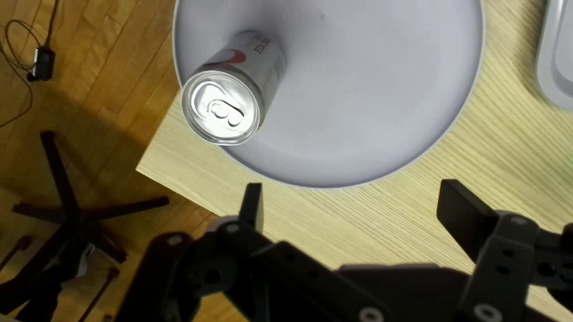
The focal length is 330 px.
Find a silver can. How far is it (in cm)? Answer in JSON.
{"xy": [239, 85], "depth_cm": 20.8}
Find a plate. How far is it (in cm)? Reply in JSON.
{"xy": [366, 103], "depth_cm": 31.2}
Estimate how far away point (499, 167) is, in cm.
33.7
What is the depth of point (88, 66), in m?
1.199
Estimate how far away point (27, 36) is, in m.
1.177
